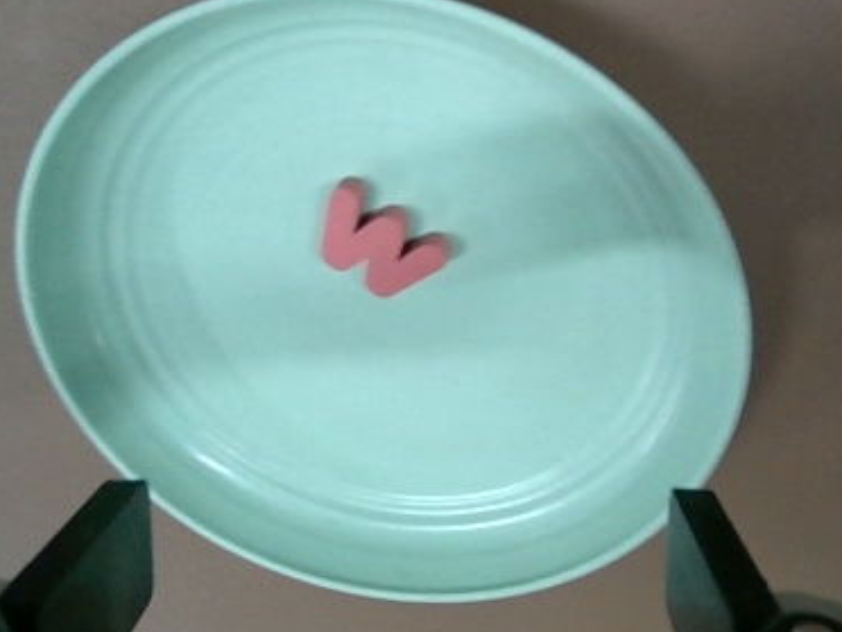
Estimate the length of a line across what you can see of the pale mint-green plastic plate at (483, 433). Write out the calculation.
Real span ≈ 19.4 cm
Edge pixels: (49, 125), (717, 459)
Span in pixels = sqrt((717 - 49)^2 + (459 - 125)^2) = 747 px
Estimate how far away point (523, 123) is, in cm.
22.3
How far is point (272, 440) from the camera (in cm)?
28.7
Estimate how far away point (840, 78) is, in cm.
21.1
